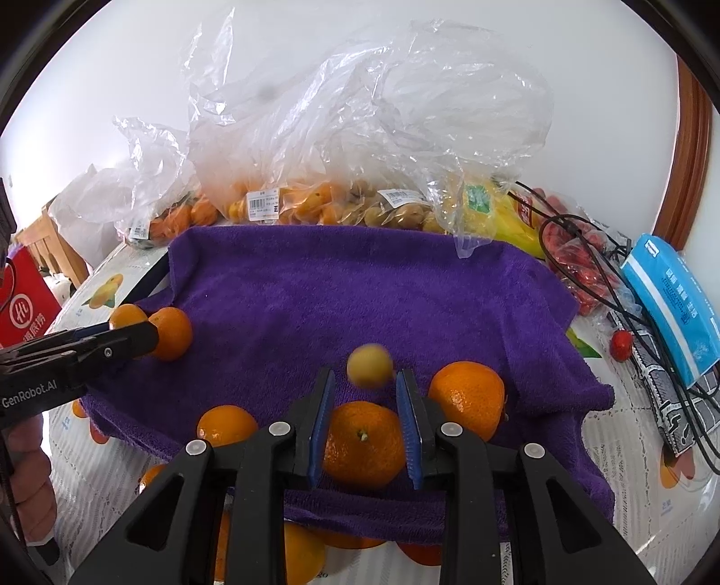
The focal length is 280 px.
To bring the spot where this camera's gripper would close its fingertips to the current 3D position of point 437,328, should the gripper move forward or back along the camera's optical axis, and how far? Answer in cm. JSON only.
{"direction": "forward", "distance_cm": 6.0}

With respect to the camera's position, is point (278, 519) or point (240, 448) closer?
point (278, 519)

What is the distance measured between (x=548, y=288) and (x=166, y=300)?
1.065ft

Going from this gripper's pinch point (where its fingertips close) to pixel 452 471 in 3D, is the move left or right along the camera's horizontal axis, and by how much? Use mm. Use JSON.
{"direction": "right", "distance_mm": 23}

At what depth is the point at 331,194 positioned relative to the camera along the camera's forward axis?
28.1cm

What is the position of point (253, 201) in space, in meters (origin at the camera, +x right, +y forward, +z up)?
(-0.135, 0.297, 0.126)

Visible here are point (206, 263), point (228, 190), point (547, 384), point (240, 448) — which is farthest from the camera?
point (228, 190)

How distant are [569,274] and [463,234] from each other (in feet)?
0.322

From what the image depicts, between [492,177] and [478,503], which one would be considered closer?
[478,503]

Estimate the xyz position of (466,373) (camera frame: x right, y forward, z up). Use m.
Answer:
(0.047, 0.120, -0.031)

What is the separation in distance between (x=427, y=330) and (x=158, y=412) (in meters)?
0.197

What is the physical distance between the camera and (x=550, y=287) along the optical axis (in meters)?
0.186

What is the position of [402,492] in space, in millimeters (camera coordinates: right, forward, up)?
(18, 113, -91)

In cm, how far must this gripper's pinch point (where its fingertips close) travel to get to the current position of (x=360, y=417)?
2.4

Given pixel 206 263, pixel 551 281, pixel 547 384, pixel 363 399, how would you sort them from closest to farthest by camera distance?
pixel 547 384
pixel 363 399
pixel 551 281
pixel 206 263

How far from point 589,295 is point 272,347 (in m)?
0.265

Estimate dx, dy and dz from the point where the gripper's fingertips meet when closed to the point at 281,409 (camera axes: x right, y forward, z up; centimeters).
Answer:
(-5.0, 1.8, -2.3)

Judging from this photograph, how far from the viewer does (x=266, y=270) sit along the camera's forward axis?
0.242m

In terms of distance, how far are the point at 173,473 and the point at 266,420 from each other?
93 mm

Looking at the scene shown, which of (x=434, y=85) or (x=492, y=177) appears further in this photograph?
(x=492, y=177)

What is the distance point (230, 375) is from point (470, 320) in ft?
0.565

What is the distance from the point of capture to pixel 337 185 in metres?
0.277

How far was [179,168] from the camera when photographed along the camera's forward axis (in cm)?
19.1

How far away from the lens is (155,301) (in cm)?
19.6

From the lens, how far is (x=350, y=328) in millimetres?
191

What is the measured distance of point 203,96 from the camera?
4.42 inches

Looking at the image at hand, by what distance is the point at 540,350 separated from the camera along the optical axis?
0.462ft
